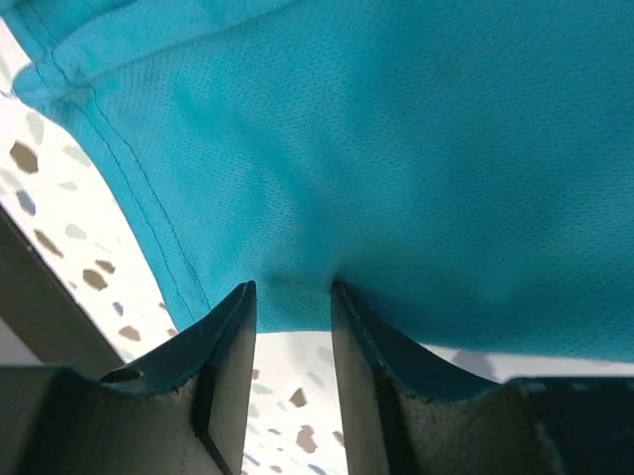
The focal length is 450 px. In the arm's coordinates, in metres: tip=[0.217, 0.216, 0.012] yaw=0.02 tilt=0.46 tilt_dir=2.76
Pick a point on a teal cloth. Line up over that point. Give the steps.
Teal cloth: pixel (419, 132)
Spot straight below the gripper: (297, 286)
Offset right in the image ≈ 0.030 m
Offset up in the image ≈ 0.061 m
Image right, in the arm's axes = (cos(yaw), sin(yaw)) = (cos(0.02), sin(0.02)) = (1.000, 0.020)
Image up, in the arm's axes = (-sin(yaw), cos(yaw)) = (-0.020, 1.000)
Move = offset right * image right + offset up * image up = 0.030 * (1.000, 0.020) + 0.061 * (-0.020, 1.000) = (0.029, 0.062) m
Goal = tip + move = (0.217, 0.216) + (0.029, 0.062) = (0.246, 0.278) m
Length of the move = sqrt(0.029^2 + 0.062^2) = 0.068 m
Lined up to begin with (within 0.02 m)? 0.068 >= 0.02, so no
